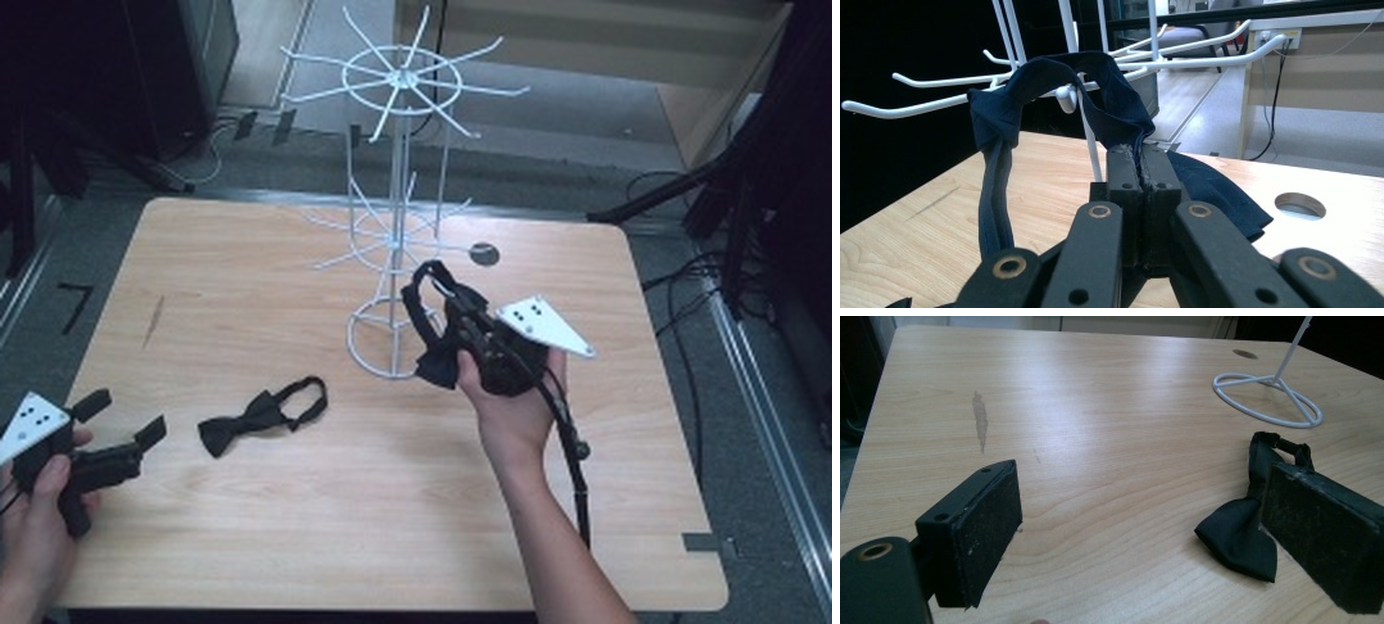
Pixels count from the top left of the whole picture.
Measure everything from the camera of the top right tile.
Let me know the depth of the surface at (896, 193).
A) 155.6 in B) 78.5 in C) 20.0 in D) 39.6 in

D) 39.6 in

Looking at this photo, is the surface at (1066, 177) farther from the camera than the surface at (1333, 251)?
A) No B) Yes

B) Yes

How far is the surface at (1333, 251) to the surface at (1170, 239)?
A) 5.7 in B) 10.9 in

B) 10.9 in

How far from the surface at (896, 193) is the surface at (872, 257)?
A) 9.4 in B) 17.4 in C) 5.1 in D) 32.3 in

D) 32.3 in

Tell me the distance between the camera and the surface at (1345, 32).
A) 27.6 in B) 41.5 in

B) 41.5 in

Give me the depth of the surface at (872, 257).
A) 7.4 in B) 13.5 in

B) 13.5 in

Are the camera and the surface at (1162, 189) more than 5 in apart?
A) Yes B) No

B) No

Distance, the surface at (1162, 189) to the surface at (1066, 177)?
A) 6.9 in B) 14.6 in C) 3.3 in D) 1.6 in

B) 14.6 in

